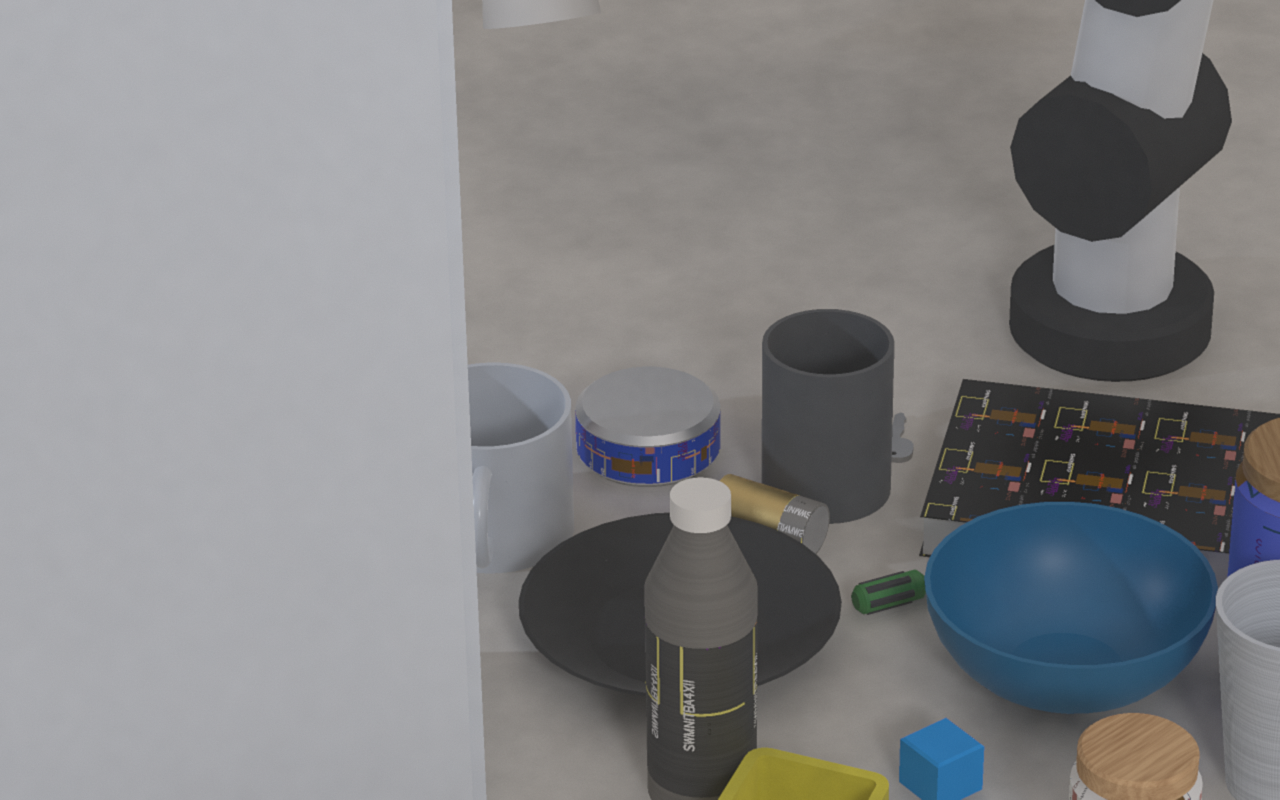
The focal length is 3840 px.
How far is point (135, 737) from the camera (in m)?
1.902
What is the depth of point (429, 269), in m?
1.779
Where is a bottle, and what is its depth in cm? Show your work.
Location: (699, 649)
Opposite edges: (645, 639), (756, 639)
Apparent size = 756 - 645 = 111 px
Physical size ≈ 5.6 cm
Depth = focal length × physical size / apparent size = 3840 × 5.6 / 111 = 193.7 cm
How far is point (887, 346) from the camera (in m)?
2.181
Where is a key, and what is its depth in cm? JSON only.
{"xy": [899, 443], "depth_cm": 225.8}
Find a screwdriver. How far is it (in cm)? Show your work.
Location: (888, 591)
Opposite edges: (852, 602), (924, 582)
Apparent size = √((924 - 852)² + (602 - 582)²) = 75 px
Physical size ≈ 4.3 cm
Depth = focal length × physical size / apparent size = 3840 × 4.3 / 75 = 220.2 cm
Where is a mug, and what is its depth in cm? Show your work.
Location: (829, 410)
Opposite edges: (827, 505), (828, 309)
Apparent size = √((828 - 827)² + (505 - 309)²) = 196 px
Physical size ≈ 11.4 cm
Depth = focal length × physical size / apparent size = 3840 × 11.4 / 196 = 223.3 cm
